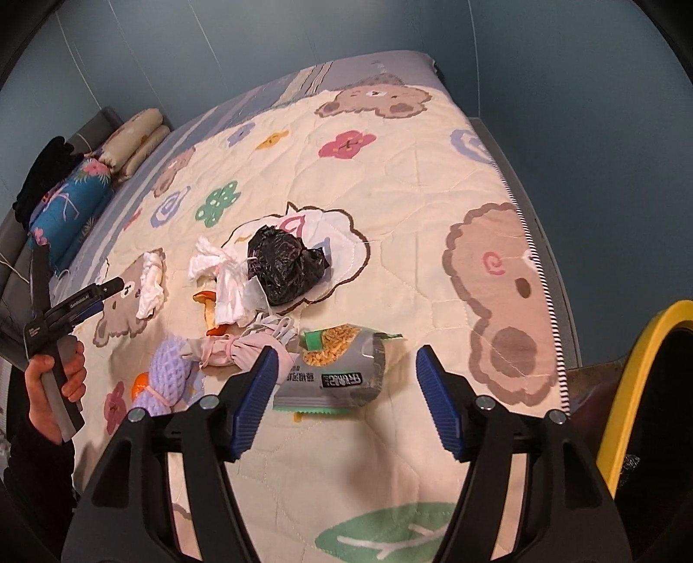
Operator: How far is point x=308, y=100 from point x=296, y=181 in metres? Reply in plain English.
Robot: I get 0.316 metres.
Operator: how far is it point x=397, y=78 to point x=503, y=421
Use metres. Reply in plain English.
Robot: Somewhere around 0.713 metres.
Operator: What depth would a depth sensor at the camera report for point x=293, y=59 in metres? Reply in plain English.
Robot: That's 1.100 metres.
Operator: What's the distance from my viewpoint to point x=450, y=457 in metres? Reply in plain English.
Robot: Close to 0.132 metres.
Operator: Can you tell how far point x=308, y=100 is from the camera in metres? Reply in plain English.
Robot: Its depth is about 0.501 metres.
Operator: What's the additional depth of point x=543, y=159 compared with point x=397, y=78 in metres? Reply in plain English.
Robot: 0.147 metres more distance.
